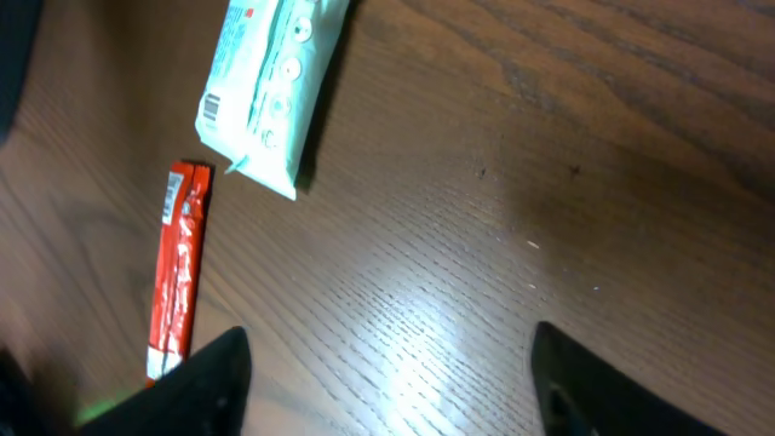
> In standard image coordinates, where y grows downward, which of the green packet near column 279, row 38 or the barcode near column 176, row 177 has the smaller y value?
The green packet
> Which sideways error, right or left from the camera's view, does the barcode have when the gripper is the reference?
Left
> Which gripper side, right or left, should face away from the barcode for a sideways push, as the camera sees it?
Right
